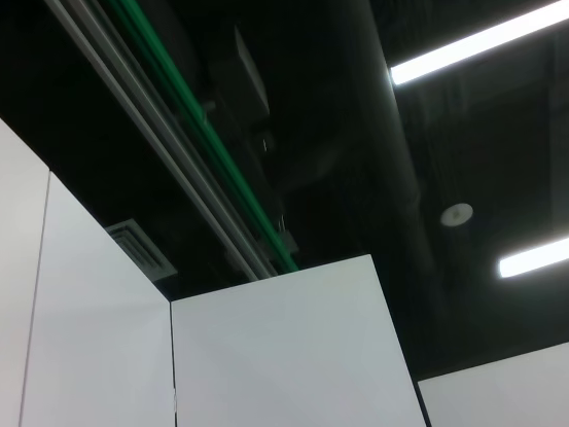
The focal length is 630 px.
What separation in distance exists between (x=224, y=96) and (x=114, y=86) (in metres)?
0.521

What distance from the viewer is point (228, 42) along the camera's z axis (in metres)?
2.474

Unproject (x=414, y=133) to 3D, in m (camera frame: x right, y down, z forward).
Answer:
(0.695, -0.432, 3.397)

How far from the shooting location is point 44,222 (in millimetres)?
805

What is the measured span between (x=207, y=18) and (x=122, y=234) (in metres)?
1.081

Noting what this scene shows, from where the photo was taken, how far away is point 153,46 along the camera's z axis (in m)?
2.235

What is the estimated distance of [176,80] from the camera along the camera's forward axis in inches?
92.22

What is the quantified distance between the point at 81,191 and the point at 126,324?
1.834 meters

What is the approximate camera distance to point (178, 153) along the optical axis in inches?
98.91

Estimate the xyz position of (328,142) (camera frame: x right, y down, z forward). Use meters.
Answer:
(0.213, -0.343, 3.027)

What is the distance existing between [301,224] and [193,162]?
39.43 inches

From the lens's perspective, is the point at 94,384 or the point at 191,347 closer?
the point at 94,384

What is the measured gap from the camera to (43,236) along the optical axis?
79.5 cm

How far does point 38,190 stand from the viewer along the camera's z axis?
2.667 ft

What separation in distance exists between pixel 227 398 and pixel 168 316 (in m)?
0.198

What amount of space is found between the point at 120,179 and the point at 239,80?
655 millimetres

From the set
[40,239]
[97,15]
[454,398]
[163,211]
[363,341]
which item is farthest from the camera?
[163,211]

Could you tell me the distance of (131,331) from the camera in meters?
0.969

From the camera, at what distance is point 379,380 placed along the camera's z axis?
100.8 cm

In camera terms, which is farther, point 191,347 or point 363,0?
point 363,0

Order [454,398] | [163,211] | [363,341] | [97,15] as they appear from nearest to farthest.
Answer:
[363,341]
[454,398]
[97,15]
[163,211]

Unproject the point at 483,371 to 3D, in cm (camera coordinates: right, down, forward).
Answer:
(50.5, 40.5, 162.5)
